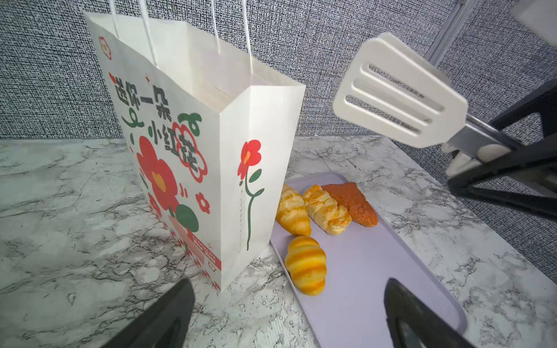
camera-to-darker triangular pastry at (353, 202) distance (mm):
427
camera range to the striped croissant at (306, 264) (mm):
298
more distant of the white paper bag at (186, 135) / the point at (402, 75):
white paper bag at (186, 135)
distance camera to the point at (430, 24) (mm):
622
